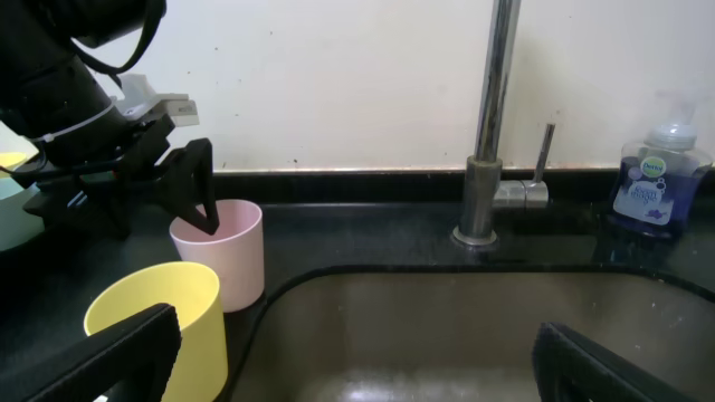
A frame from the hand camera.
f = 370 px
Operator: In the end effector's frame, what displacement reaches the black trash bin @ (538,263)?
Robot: no black trash bin in view
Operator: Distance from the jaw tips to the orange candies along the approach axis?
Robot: not in view
